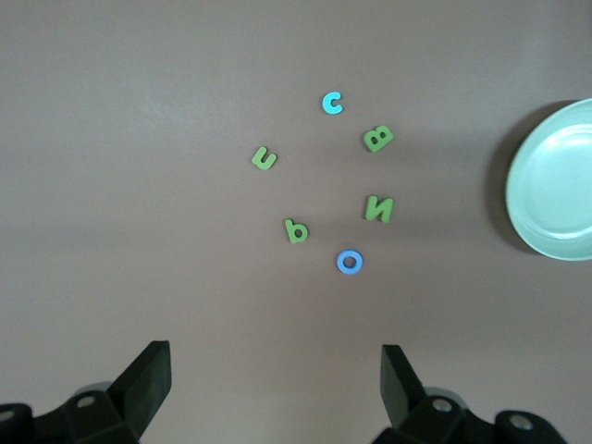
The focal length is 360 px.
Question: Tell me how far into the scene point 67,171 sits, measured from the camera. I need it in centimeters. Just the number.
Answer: 44.8

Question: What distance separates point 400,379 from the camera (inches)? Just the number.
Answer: 4.8

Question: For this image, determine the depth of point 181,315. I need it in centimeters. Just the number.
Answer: 50.1

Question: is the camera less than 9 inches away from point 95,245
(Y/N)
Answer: N

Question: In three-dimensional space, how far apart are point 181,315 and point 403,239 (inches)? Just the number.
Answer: 12.7

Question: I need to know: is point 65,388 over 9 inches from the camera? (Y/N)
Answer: Y

